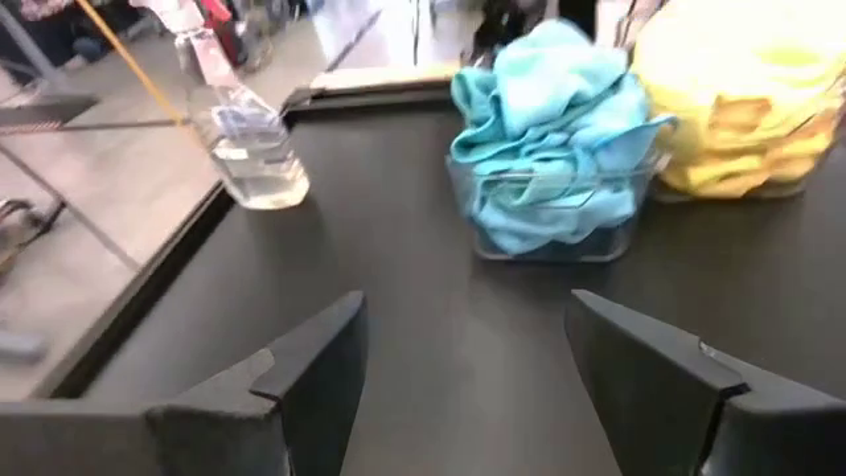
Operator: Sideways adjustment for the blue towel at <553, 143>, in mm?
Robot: right: 93
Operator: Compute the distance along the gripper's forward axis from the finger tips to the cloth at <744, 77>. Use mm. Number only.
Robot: 300
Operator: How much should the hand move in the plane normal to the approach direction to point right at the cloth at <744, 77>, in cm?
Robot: right: 27 / up: 6
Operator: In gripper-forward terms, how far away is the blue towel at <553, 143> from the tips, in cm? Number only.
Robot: 26
